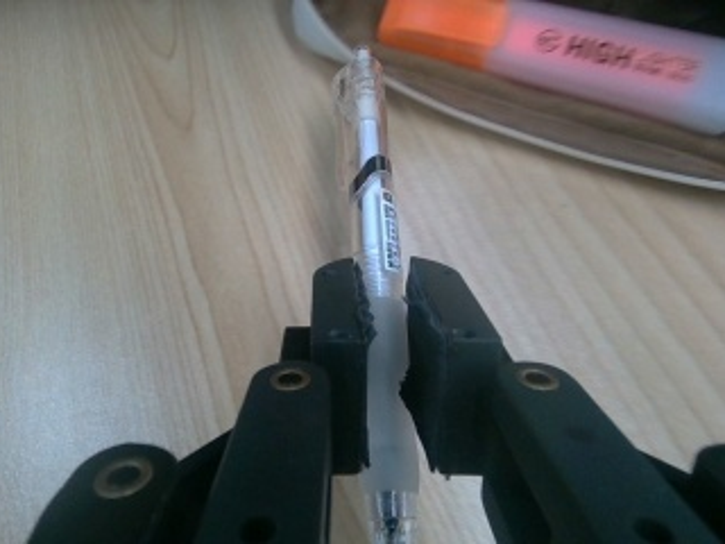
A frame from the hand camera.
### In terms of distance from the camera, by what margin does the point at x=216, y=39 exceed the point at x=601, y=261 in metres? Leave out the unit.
0.044

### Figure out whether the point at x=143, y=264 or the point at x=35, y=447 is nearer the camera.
point at x=35, y=447

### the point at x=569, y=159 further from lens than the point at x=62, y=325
yes

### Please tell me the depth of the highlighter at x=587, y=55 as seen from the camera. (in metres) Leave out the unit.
0.155

